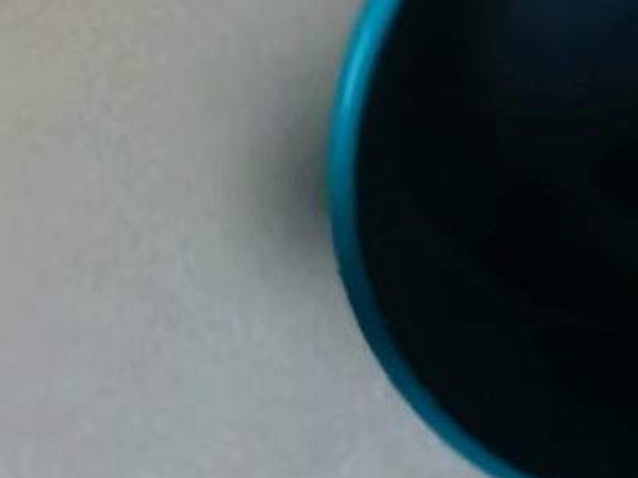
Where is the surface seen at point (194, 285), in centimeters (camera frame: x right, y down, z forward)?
(-2.7, 1.0, 22.0)

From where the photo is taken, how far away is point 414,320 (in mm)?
166

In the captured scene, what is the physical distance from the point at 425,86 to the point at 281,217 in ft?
0.15

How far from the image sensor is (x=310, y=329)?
21.9 cm

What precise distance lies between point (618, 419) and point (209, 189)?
0.09 m

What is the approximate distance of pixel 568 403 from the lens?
17.7 cm

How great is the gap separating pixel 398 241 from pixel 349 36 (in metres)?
0.05

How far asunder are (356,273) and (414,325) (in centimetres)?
2.4

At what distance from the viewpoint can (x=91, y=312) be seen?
223 millimetres

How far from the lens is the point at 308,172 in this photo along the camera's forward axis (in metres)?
0.21

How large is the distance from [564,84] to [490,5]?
0.072 feet

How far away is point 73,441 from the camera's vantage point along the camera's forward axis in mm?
230

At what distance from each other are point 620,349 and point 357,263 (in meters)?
0.07

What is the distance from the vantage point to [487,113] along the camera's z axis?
0.20 metres

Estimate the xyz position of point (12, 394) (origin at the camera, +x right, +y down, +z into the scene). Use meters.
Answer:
(-0.069, 0.035, 0.228)

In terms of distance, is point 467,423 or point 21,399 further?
point 21,399

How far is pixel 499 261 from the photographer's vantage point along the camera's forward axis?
19.8 centimetres

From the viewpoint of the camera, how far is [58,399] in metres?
0.23

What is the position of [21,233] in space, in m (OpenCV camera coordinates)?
(-0.064, -0.001, 0.219)
